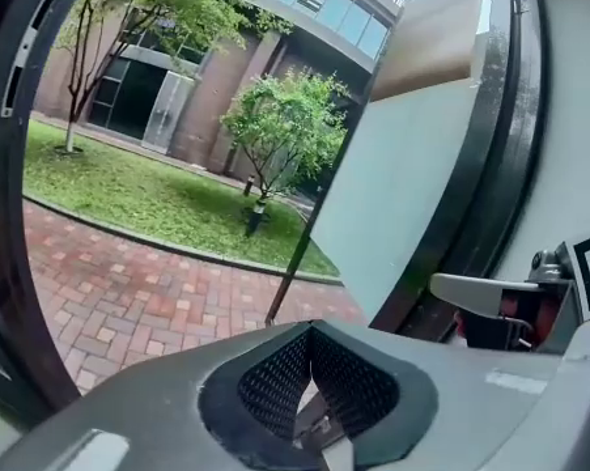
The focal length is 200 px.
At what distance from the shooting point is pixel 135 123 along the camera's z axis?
4873mm

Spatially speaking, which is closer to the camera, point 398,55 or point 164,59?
point 398,55

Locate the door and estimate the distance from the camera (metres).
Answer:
(406, 179), 0.551 metres

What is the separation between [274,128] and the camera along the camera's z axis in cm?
262.8

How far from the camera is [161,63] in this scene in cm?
417.1

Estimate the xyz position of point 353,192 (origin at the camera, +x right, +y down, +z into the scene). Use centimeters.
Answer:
(25.2, -18.0, 80.7)

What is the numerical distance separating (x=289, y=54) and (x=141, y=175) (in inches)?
228.44

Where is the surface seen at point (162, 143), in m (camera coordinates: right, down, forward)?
(-4.419, -2.947, 5.425)

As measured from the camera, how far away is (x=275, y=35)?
171.20 inches

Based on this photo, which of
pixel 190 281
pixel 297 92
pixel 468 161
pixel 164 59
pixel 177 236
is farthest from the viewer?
pixel 164 59

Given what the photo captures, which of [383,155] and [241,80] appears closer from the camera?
[383,155]

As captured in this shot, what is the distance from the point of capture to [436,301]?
403mm

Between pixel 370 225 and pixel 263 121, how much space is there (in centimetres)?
265.5

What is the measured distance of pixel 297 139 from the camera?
2.757 metres

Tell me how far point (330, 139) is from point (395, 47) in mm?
2290

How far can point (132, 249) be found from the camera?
1.471 meters

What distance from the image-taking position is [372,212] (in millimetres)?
673

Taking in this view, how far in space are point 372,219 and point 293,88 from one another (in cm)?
318.2
